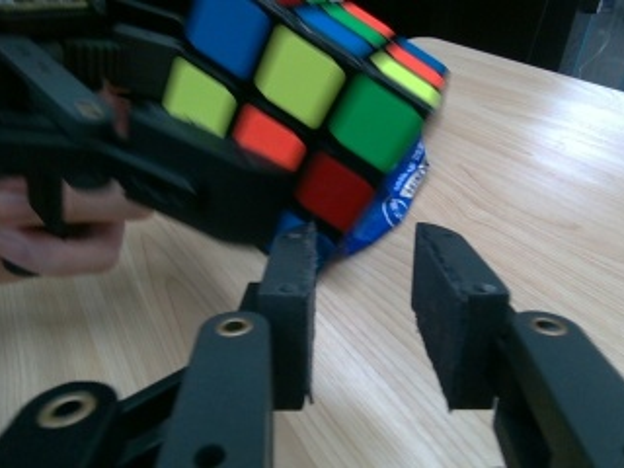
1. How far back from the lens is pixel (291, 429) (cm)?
Looks like 17.4 centimeters.
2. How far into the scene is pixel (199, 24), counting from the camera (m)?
That's 0.118 meters.
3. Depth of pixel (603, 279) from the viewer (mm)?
The depth is 225 millimeters.
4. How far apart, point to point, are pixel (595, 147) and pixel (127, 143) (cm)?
About 36.8 centimeters, straight-line.
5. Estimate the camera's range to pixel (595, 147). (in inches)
About 13.3 inches.
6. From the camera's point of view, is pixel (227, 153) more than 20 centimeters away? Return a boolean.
false
